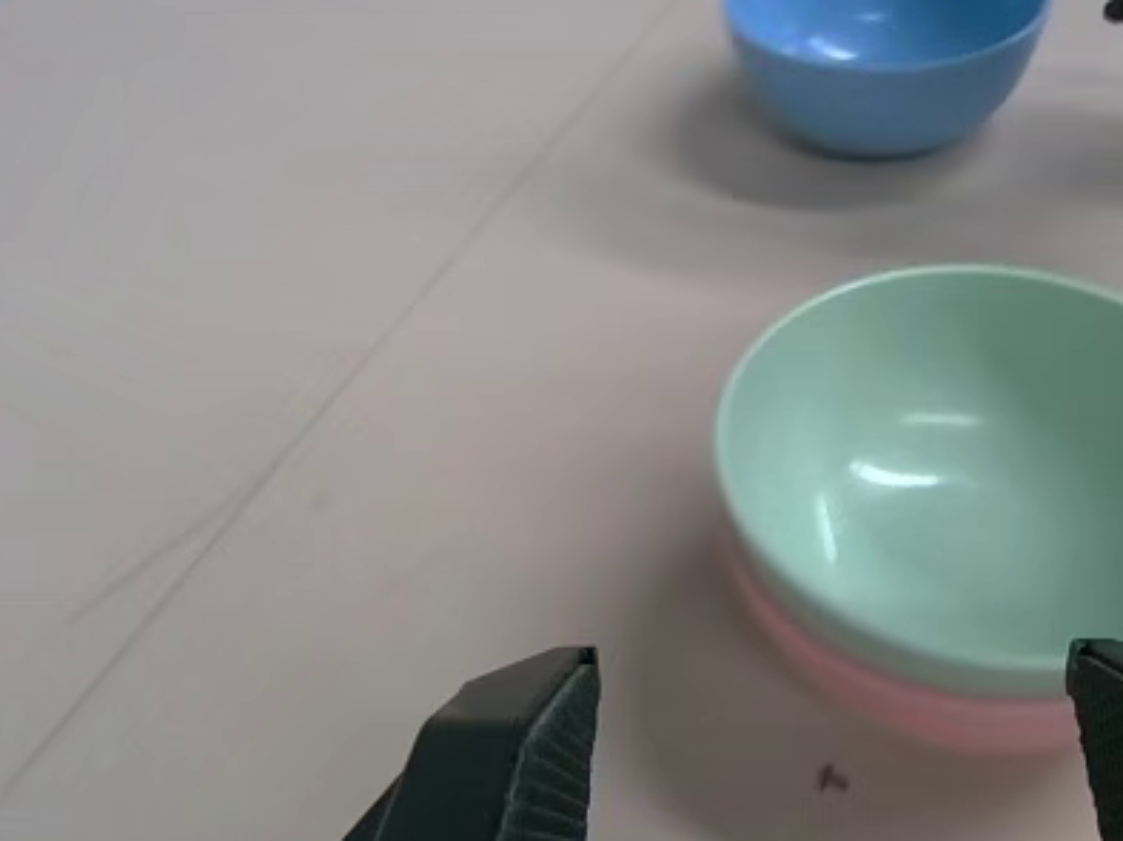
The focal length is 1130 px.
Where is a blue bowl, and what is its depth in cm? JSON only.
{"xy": [887, 32], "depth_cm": 49.8}
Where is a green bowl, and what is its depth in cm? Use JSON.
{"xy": [999, 477], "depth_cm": 33.0}
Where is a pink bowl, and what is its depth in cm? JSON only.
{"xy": [933, 705], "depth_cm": 24.7}
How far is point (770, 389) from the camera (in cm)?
29.6
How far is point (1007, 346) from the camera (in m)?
0.316
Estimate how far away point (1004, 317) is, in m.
0.311
